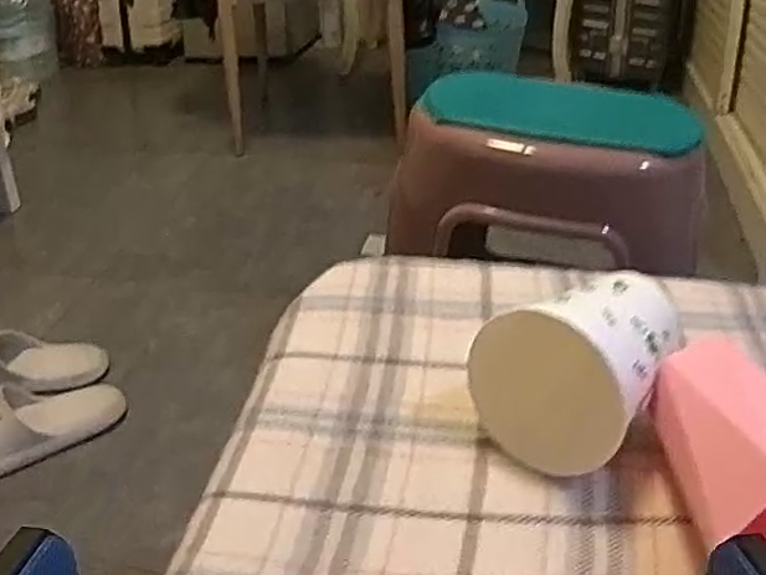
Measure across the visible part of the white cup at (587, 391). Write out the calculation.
Real span ~ 6.5 cm
Opposite edges: (553, 300), (612, 457)
Apparent span = sqrt((612 - 553)**2 + (457 - 300)**2) = 168 px
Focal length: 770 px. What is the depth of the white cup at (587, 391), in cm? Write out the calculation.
Distance = focal length * real span / apparent span = 770 * 6.5 / 168 = 29.8 cm
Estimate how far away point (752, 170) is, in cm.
154.5
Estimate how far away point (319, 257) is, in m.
1.476
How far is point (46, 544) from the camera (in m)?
0.096
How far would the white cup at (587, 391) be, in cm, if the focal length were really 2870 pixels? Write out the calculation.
Distance = focal length * real span / apparent span = 2870 * 6.5 / 168 = 111.0 cm
